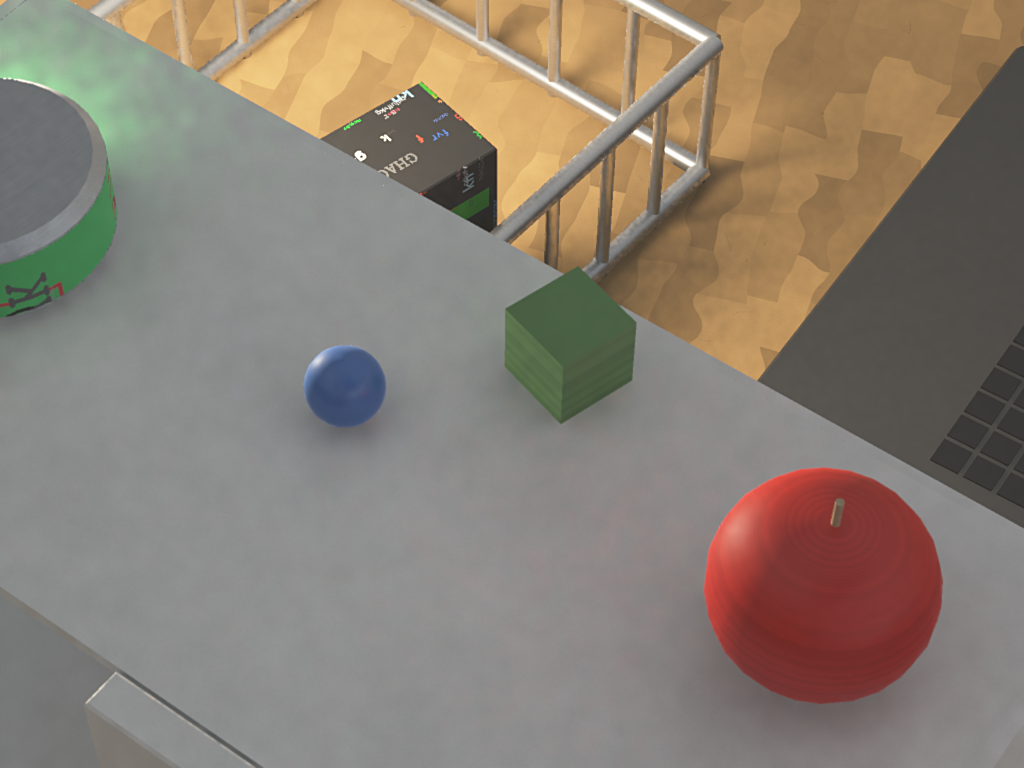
If you stretched a string from the cube seen at (569, 344) straight to the ball seen at (345, 386), how long would it be? Reply in plain English. Answer: Around 0.070 metres, point to point.
If you stretched a string from the spot at pixel (234, 57) straight to the spot at pixel (627, 124), how long would it be? Reply in plain English. Answer: Around 0.287 metres, point to point.
If you stretched a string from the spot at pixel (837, 434) straight to the spot at pixel (173, 303), how long would it be? Reply in plain English. Answer: Around 0.221 metres, point to point.
If you stretched a string from the spot at pixel (507, 148) straight to the spot at pixel (551, 89), how long would it be? Reply in plain English. Answer: Around 0.048 metres, point to point.
Measure how much further back the spot at pixel (507, 148) is relative to the cube seen at (569, 344). Reply in plain English. Answer: My estimate is 0.619 metres.
If I'm looking through this camera, how far away is the ball seen at (345, 386)? Reply in plain English. Answer: Estimated at 0.708 metres.
